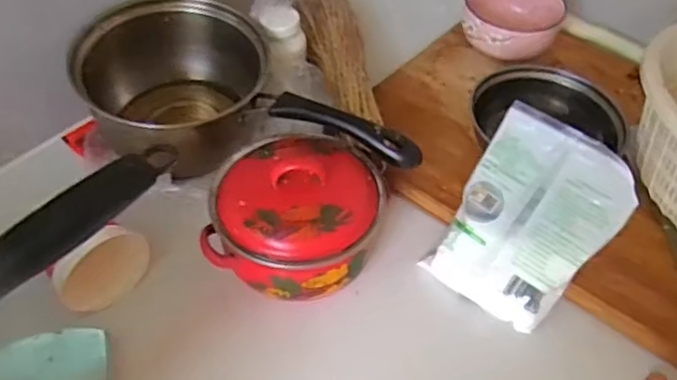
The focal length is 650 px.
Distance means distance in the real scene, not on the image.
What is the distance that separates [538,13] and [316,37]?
25.0cm

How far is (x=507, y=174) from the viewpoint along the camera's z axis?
0.533 meters

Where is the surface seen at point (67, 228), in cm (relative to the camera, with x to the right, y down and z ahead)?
(-14.9, 2.1, 35.4)

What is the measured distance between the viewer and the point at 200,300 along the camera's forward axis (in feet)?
1.812

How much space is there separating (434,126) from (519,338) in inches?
8.80

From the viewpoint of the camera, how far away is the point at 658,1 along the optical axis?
2.672ft

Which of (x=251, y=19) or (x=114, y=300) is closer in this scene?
(x=114, y=300)

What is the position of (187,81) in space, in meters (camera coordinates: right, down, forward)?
(-0.157, -0.113, 0.671)

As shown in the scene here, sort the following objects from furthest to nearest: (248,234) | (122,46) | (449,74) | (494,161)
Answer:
(449,74) → (122,46) → (494,161) → (248,234)

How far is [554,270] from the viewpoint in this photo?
1.634ft

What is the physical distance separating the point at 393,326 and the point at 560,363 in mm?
132

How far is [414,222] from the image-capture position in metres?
0.577

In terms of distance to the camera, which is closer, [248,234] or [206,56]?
[248,234]

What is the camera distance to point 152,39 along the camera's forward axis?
0.622 meters

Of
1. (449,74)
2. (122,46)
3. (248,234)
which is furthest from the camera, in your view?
(449,74)

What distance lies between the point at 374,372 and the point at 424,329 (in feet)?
0.173

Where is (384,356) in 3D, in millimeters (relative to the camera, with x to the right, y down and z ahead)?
(36, 131, 507)

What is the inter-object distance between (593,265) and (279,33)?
35.5cm

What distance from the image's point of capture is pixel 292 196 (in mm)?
491

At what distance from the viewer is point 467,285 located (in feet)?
1.701

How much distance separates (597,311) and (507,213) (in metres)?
0.107

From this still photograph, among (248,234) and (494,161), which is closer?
(248,234)

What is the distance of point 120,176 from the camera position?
36.9 cm
